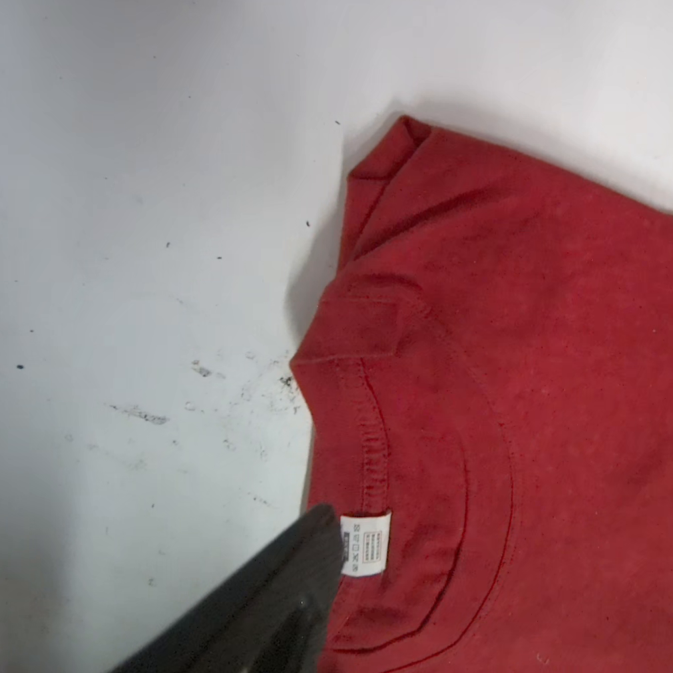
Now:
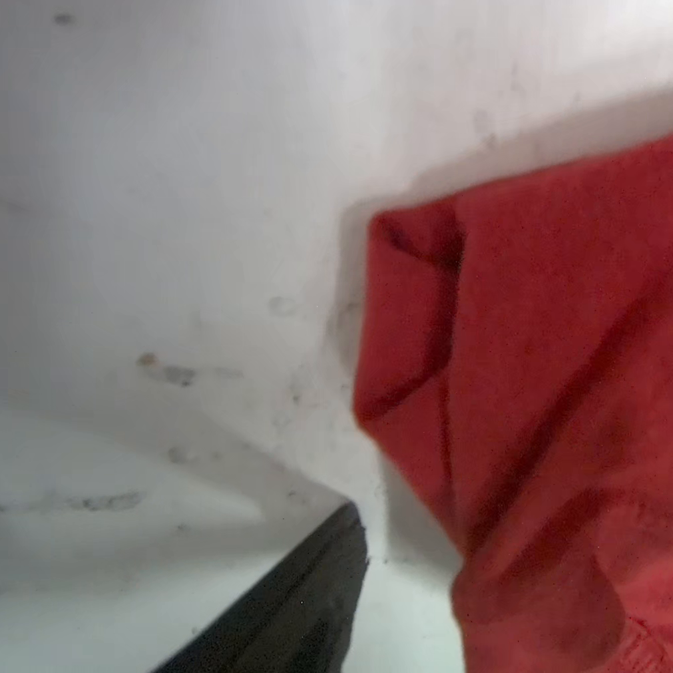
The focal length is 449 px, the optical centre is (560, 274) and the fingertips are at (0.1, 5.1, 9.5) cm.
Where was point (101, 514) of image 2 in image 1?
[148, 424]
